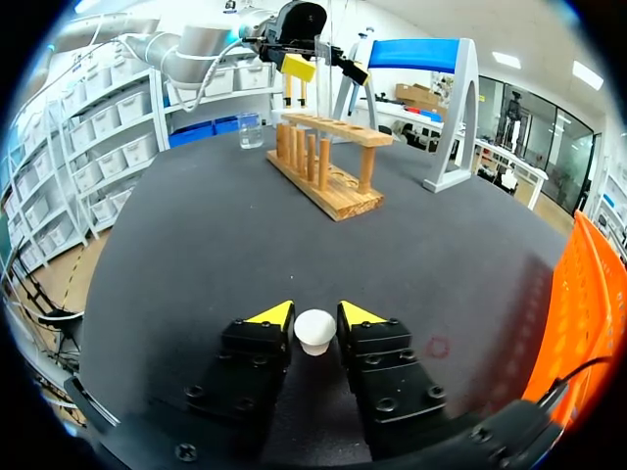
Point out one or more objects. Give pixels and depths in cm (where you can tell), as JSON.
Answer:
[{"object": "small white stopper", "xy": [313, 330], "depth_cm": 9.0}, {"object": "small glass beaker", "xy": [250, 130]}]

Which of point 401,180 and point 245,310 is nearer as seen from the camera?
point 245,310

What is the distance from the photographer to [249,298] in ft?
0.46

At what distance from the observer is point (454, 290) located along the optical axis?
0.14 metres

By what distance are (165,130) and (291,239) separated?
1.88 meters

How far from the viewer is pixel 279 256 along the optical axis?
0.571ft

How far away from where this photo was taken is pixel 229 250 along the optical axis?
179 millimetres

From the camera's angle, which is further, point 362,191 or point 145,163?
point 145,163

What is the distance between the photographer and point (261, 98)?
77.83 inches

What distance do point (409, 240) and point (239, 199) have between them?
20.8 centimetres

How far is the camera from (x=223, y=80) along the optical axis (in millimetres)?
1238

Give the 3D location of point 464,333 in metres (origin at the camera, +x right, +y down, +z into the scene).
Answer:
(0.107, 0.076, 0.107)

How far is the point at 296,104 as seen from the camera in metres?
2.19

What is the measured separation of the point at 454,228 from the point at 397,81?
369.6 cm

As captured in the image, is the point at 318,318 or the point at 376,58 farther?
the point at 376,58

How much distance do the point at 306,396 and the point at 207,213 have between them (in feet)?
0.72

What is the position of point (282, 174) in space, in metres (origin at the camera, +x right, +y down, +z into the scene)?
(-0.055, -0.085, 0.314)

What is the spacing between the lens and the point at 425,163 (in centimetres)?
39.3
